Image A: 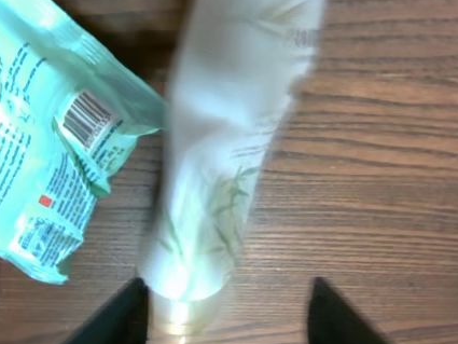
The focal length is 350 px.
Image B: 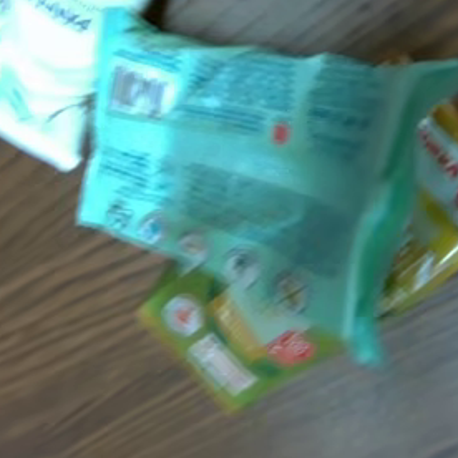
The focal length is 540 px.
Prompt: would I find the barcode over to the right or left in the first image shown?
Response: Left

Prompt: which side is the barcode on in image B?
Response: Left

